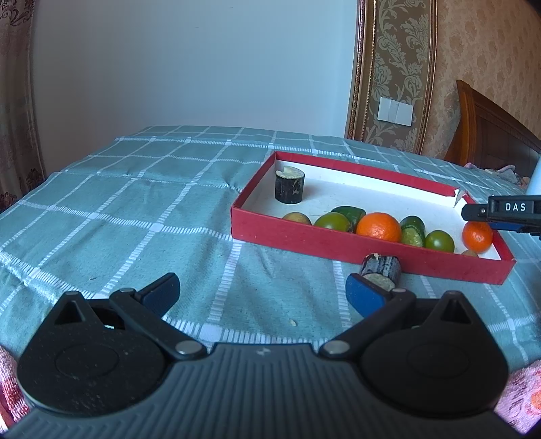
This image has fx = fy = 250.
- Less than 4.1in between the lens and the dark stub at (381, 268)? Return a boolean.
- False
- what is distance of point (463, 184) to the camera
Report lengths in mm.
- 453mm.
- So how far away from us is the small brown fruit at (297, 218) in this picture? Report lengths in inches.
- 8.7in.
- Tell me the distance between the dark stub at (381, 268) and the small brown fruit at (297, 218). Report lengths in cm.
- 8.8cm.
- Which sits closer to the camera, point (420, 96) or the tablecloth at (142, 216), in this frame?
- The tablecloth at (142, 216).
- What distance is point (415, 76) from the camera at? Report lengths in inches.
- 29.6in.
